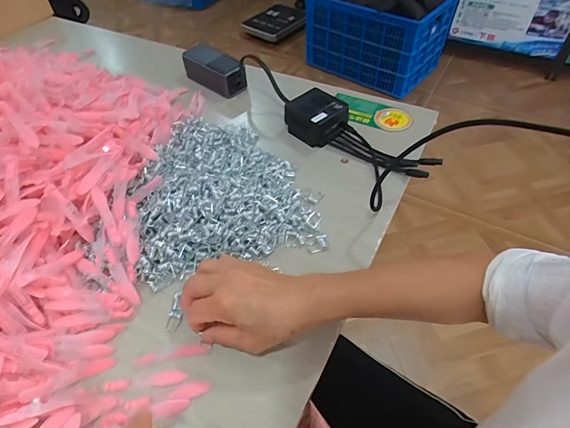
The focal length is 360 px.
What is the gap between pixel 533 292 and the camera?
0.303 m

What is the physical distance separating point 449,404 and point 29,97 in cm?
69.9

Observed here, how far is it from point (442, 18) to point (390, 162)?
71.61 inches

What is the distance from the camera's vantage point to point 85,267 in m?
0.418

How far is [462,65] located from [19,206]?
2.141m

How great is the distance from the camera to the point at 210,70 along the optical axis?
0.638 meters

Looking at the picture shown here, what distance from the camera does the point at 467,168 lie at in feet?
4.998

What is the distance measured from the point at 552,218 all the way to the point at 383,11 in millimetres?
1131

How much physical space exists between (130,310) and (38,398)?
0.108 metres

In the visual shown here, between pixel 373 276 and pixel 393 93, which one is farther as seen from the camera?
pixel 393 93

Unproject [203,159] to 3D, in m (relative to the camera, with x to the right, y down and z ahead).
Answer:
(-0.117, -0.078, 0.519)

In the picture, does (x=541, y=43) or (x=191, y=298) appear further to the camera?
(x=541, y=43)

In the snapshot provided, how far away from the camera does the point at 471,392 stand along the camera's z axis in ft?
3.351

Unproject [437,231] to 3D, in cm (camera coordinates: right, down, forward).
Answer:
(56.7, 6.3, 134.7)

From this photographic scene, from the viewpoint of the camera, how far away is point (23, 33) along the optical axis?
93.3 centimetres

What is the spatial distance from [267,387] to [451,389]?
89.8 centimetres

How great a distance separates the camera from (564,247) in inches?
49.19

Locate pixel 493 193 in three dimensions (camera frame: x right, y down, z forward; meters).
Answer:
(0.841, -0.081, 1.463)

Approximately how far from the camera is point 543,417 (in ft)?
0.850

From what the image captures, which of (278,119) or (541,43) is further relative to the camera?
(541,43)

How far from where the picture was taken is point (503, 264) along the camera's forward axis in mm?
349

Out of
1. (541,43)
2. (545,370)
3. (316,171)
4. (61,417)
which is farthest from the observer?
(541,43)

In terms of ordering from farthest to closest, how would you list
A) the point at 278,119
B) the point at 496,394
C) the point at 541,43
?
1. the point at 541,43
2. the point at 496,394
3. the point at 278,119
